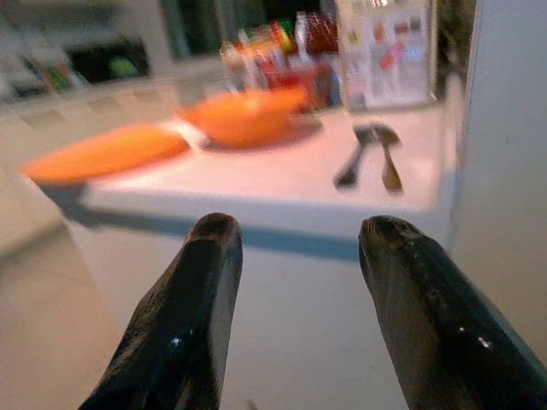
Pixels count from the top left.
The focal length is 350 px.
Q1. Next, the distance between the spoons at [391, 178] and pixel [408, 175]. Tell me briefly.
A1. A string stretched from the spoons at [391, 178] to pixel [408, 175] would measure 0.016 m.

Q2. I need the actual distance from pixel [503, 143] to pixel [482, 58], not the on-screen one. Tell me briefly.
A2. The distance of pixel [503, 143] from pixel [482, 58] is about 0.057 m.

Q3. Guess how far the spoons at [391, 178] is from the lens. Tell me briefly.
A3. Measured from the camera, the spoons at [391, 178] is 0.325 m away.

